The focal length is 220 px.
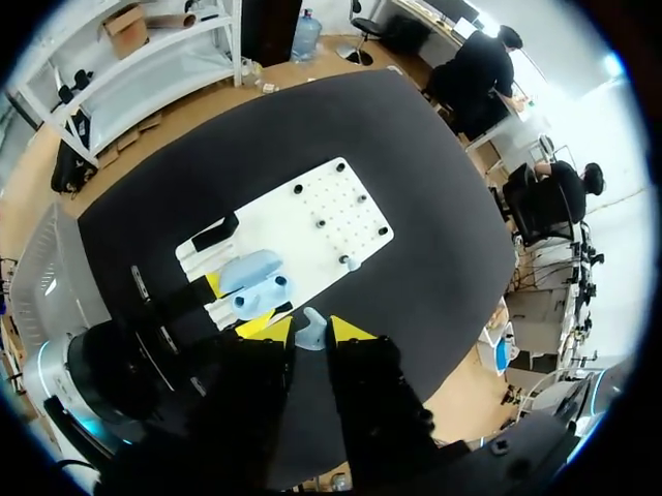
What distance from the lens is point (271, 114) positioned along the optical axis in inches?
13.22

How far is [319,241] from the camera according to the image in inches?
12.20

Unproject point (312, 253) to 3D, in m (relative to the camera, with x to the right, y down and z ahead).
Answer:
(-0.007, 0.018, 0.305)

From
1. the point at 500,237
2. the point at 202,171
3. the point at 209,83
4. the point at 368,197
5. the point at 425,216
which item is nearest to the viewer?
the point at 202,171

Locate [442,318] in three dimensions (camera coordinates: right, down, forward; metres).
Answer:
(0.234, 0.147, 0.346)

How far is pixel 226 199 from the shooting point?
0.960 ft

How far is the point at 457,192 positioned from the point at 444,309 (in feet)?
0.842

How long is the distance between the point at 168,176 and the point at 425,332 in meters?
0.508

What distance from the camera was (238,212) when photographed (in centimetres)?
28.9

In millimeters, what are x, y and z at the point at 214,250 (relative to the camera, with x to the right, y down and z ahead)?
(-139, 13, 272)

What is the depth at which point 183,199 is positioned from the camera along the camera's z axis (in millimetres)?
277

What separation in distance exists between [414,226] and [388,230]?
0.060 metres

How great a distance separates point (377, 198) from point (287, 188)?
149 mm

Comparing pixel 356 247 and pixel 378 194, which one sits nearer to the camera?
pixel 356 247

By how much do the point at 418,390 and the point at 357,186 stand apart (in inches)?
15.51

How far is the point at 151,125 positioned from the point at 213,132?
1198 mm

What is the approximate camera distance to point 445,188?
1.316 ft

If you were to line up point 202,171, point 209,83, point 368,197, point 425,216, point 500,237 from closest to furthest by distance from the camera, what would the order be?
1. point 202,171
2. point 368,197
3. point 425,216
4. point 500,237
5. point 209,83

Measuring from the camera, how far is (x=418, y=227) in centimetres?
36.3

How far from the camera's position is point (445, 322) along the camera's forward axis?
347mm

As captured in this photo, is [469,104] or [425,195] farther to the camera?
[469,104]

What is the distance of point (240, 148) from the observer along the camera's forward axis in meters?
0.311
